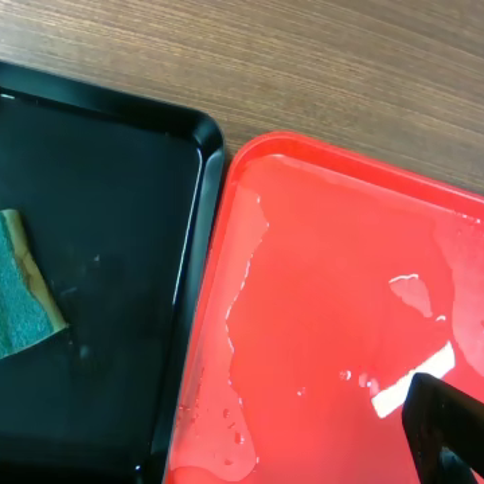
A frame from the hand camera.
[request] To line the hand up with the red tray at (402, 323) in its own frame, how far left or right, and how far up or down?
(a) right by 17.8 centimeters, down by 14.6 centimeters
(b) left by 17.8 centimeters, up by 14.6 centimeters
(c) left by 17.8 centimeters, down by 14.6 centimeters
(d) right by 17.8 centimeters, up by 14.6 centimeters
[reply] a
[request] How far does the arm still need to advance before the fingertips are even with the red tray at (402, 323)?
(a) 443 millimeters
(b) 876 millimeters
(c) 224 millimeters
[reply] c
